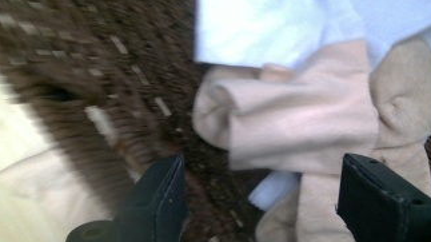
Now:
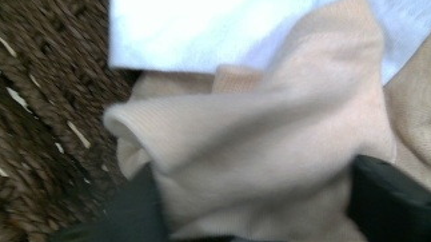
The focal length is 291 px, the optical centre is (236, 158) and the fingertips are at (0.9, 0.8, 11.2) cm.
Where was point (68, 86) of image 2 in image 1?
[160, 73]
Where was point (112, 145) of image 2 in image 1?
[189, 112]
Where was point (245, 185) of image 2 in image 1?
[278, 133]
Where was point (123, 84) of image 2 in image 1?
[197, 74]
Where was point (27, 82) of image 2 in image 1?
[133, 69]
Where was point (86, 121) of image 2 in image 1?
[169, 97]
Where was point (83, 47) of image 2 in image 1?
[172, 49]
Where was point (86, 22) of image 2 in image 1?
[175, 33]
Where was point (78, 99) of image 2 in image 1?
[166, 82]
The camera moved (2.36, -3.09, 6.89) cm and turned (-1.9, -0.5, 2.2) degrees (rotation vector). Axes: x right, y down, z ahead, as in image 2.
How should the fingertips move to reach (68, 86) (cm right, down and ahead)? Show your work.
Match in image 1: (160, 73)
Lens distortion: small
Corrected for the turn = (160, 73) rotated by (1.9, 0.5, -2.2) degrees = (159, 66)
Parallax in x = 159 - 68 = 91 px
Pixels from centre = 159 - 236 = -77 px
Depth = (focal length · move right - pixels from centre · move ahead) / parallax = (291 · 2.36 - (-77) · 6.89) / 91 = (686.76 - (-530.53)) / 91 = 1217.29 / 91 = 13.4 cm
Right of the camera = (x - centre x) · depth / focal length = (68 - 236) · 13.4 / 291 = -7.7 cm
Down from the camera = (y - centre y) · depth / focal length = (86 - 158) · 13.4 / 291 = -3.3 cm
Offset = (right, down, depth) - fingertips = (-7.7, -3.3, 13.4) - (0.9, 0.8, 11.2) = (-8.6, -4.1, 2.2) cm
Would closing now pinch that exact spot? no
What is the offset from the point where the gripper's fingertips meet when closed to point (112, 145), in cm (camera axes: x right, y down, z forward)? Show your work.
Match in image 1: (189, 112)
Lens distortion: small
Corrected for the turn = (189, 112) rotated by (1.9, 0.5, -2.2) degrees = (189, 104)
Parallax in x = 189 - 112 = 77 px
Pixels from centre = 189 - 236 = -47 px
Depth = (focal length · move right - pixels from centre · move ahead) / parallax = (291 · 2.36 - (-47) · 6.89) / 77 = (686.76 - (-323.83)) / 77 = 1010.59 / 77 = 13.1 cm
Right of the camera = (x - centre x) · depth / focal length = (112 - 236) · 13.1 / 291 = -5.6 cm
Down from the camera = (y - centre y) · depth / focal length = (145 - 158) · 13.1 / 291 = -0.6 cm
Offset = (right, down, depth) - fingertips = (-5.6, -0.6, 13.1) - (0.9, 0.8, 11.2) = (-6.5, -1.4, 1.9) cm
Would closing now pinch that exact spot? no
